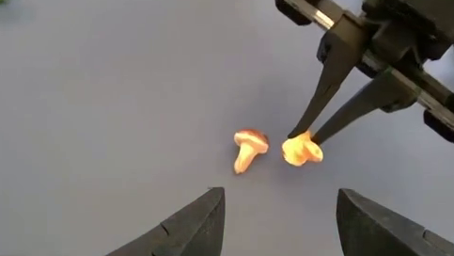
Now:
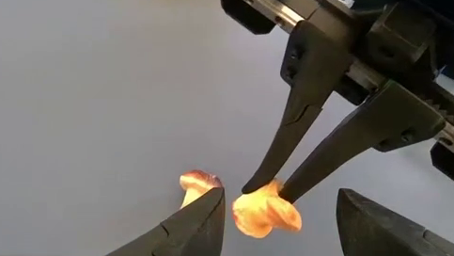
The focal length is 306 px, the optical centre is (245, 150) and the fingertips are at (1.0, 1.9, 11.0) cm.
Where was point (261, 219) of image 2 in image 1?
[299, 153]
